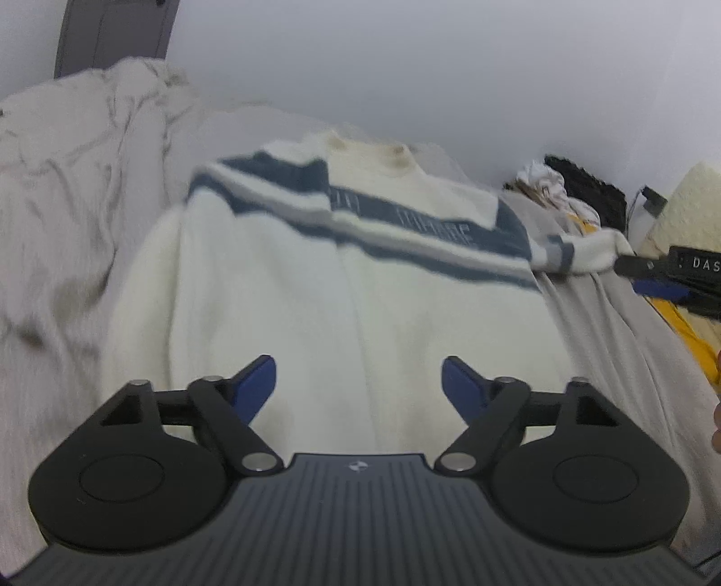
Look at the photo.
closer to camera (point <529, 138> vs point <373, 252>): point <373, 252>
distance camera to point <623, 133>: 99.1 centimetres
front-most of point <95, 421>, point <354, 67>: point <95, 421>
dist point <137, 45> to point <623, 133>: 235.6 centimetres
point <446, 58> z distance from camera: 103.5 centimetres
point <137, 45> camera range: 113.8 centimetres
